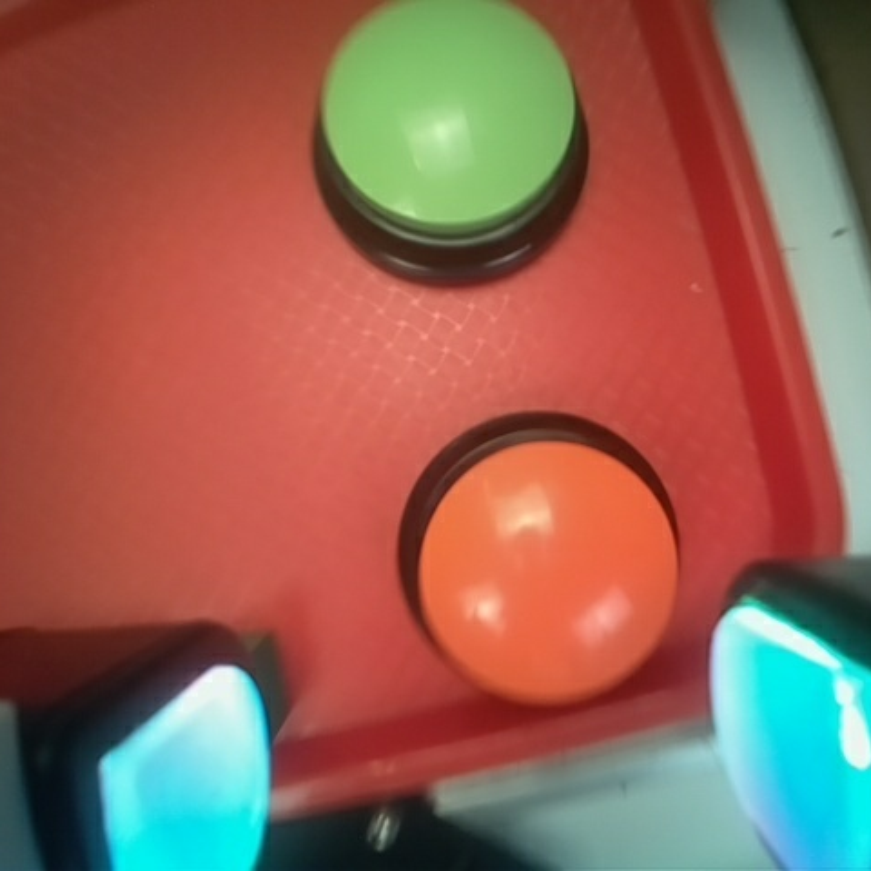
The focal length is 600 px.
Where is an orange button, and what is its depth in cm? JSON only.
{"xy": [545, 570], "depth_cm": 16.1}
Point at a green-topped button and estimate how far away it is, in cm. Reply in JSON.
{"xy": [450, 120], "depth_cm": 16.1}
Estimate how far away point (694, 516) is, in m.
0.20
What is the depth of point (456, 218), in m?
0.16
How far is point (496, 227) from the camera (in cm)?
17.2
